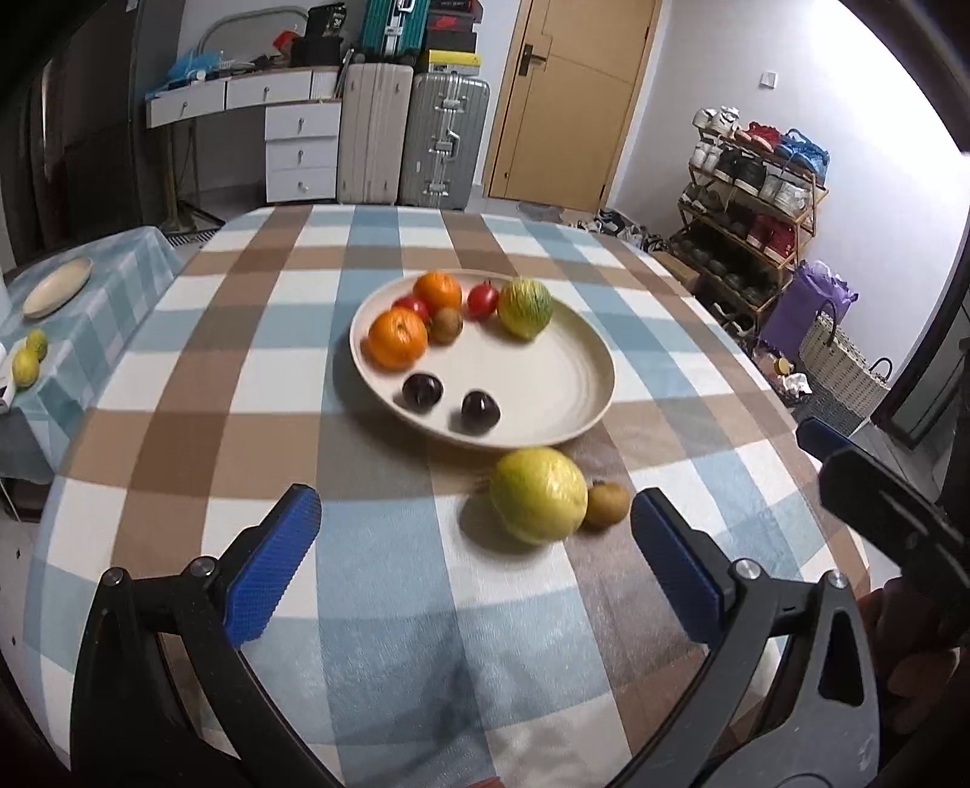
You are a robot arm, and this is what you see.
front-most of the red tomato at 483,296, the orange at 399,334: the orange
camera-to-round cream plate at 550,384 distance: 11 in
